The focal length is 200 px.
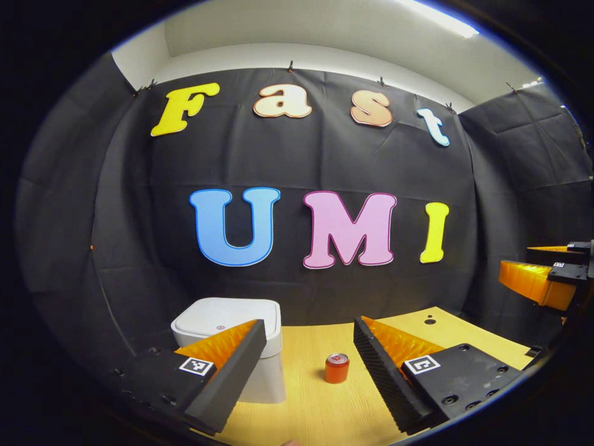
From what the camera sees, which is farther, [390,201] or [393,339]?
[390,201]

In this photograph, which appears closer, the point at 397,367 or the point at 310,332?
the point at 397,367

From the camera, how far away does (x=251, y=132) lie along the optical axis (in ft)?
2.213

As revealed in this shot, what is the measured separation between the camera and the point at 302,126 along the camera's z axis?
67.6cm

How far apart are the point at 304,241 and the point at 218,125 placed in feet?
2.031

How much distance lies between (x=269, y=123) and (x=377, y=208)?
556mm

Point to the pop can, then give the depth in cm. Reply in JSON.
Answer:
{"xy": [337, 368], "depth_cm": 35.8}

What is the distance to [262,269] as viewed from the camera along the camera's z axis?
2.296ft

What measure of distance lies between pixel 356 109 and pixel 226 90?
579 millimetres

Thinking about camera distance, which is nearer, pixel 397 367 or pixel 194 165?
pixel 397 367

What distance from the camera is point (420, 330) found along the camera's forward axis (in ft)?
1.875

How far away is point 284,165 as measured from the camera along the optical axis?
0.680 m

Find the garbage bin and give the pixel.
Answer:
(248, 311)

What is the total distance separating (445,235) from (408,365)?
35.78 inches

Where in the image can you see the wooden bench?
(316, 409)

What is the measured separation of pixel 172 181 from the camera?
0.654 meters

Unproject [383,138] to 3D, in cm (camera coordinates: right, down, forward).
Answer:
(35.3, -40.2, 69.6)

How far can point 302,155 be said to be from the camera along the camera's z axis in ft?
2.232

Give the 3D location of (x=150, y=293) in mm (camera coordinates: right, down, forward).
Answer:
(-663, 348, 651)

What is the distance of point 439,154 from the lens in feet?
2.275
